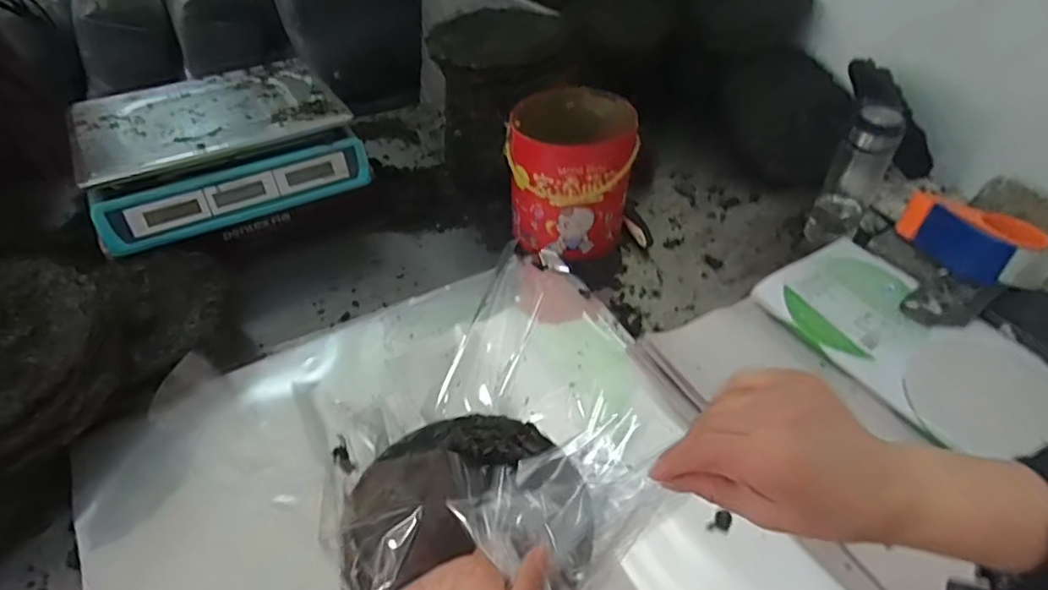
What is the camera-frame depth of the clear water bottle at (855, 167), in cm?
84.7
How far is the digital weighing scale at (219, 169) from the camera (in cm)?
85.2
